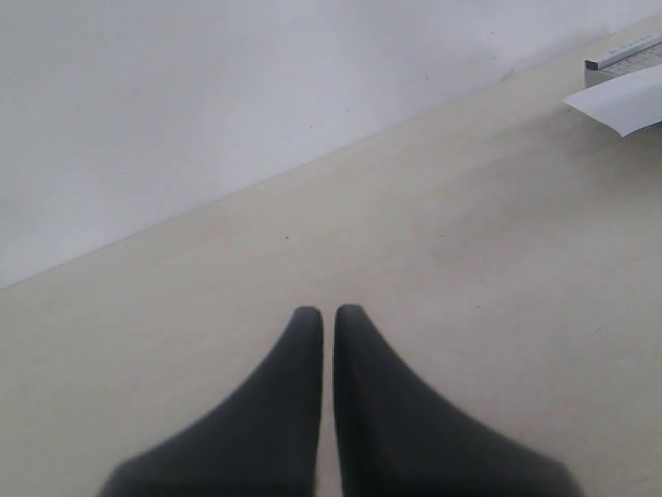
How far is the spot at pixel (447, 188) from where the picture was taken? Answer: 521 mm.
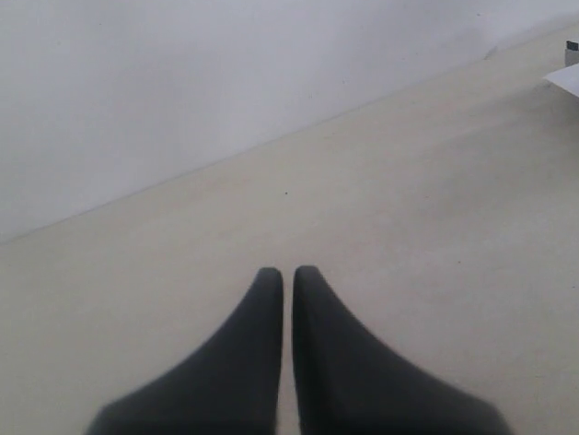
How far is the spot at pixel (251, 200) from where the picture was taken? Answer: 557 mm.
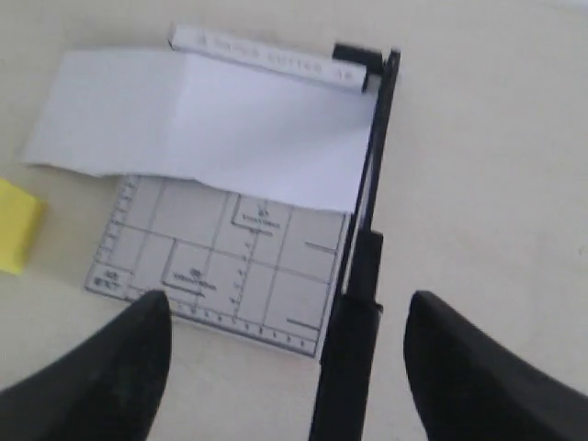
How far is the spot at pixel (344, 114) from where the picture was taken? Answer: 371 mm.
